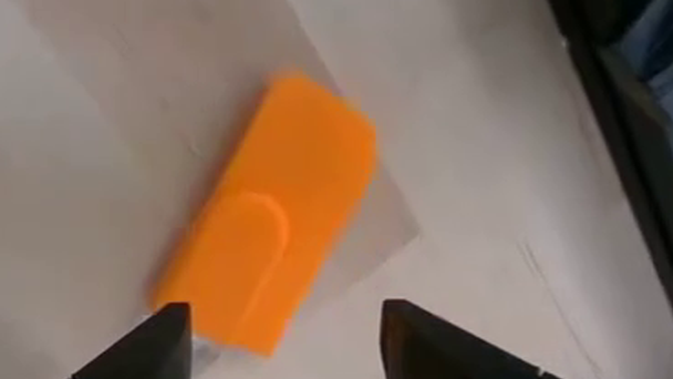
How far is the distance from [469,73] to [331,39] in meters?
0.04

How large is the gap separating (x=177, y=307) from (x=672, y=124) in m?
0.11

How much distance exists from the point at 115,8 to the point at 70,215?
0.04 m

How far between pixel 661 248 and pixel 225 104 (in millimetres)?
127

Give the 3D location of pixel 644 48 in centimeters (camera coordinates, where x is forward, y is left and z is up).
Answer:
(13.0, -6.0, 2.8)

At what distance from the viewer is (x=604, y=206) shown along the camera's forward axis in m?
0.17

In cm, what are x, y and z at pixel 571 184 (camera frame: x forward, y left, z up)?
(16.5, -6.0, 0.1)

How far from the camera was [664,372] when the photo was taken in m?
0.20

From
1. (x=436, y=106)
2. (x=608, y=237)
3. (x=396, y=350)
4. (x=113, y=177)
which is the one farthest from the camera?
(x=608, y=237)

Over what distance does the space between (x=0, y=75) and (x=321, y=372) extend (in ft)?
0.33

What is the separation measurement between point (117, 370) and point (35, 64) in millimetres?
68

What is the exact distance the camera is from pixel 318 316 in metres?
0.15

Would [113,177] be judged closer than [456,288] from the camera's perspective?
Yes

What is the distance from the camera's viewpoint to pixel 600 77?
15.2cm

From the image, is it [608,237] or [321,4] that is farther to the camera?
[608,237]

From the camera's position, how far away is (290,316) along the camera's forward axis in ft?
0.47

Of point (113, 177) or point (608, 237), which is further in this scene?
point (608, 237)

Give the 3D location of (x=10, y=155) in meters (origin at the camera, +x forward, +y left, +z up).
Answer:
(0.112, 0.065, 0.007)

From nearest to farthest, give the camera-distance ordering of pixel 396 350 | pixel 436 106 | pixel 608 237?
pixel 396 350, pixel 436 106, pixel 608 237

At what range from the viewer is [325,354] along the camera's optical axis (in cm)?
15.0

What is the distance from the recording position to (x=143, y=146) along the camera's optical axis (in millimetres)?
121

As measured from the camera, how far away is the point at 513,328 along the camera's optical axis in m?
0.17

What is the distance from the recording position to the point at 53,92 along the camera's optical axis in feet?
0.37
